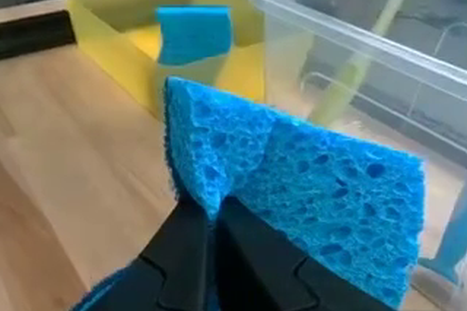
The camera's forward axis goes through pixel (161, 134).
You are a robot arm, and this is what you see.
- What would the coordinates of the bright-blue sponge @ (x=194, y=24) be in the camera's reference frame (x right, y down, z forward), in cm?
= (2.1, -9.0, 39.6)
